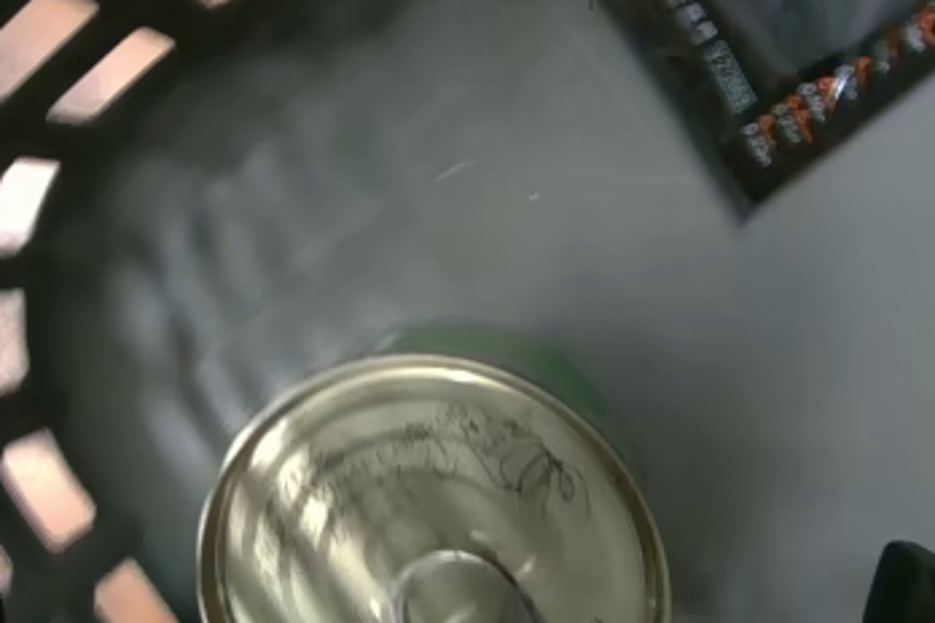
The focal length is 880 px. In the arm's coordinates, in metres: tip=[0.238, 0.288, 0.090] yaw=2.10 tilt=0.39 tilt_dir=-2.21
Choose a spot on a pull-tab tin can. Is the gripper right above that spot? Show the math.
Pull-tab tin can: at (436, 592)
Where the gripper would land: (464, 487)
Gap right in the picture ≈ -0.004 m
Gap up in the picture ≈ -0.017 m
Picture right, in the arm's axes = (cos(yaw), sin(yaw)) = (cos(2.10), sin(2.10)) = (-0.505, 0.863)
Picture up, in the arm's axes = (-sin(yaw), cos(yaw)) = (-0.863, -0.505)
Move = gap right × picture right + gap up × picture up = -0.004 × (-0.505, 0.863) + (-0.017) × (-0.863, -0.505) = (0.017, 0.005) m
New position = tip + move = (0.238, 0.288) + (0.017, 0.005) = (0.255, 0.293) m
Distance to move = √(0.017² + 0.005²) = 0.018 m
Lined up (within 0.02 m)? 0.018 < 0.02, so yes
